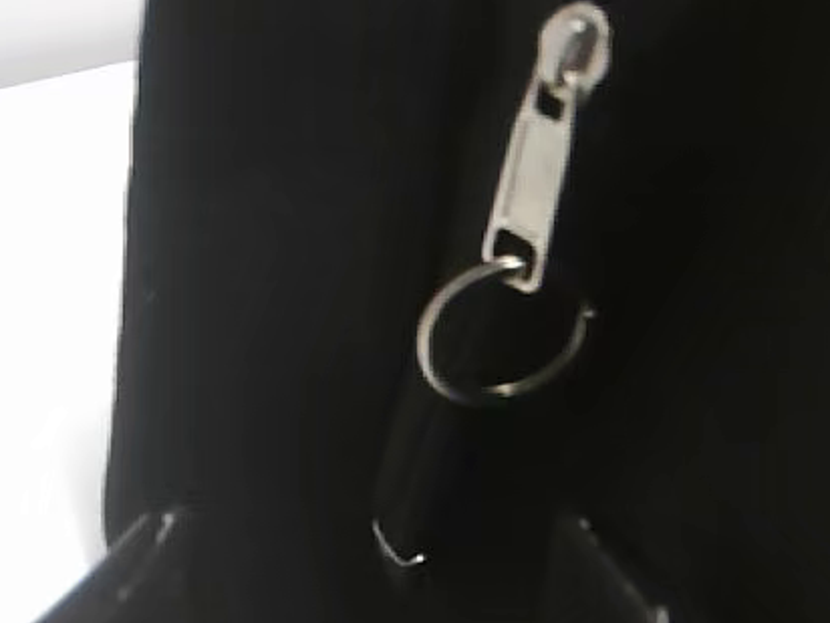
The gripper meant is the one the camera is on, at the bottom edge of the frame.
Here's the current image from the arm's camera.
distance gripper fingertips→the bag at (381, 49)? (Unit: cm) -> 6.7
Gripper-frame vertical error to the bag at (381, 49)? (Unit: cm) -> up by 6.4
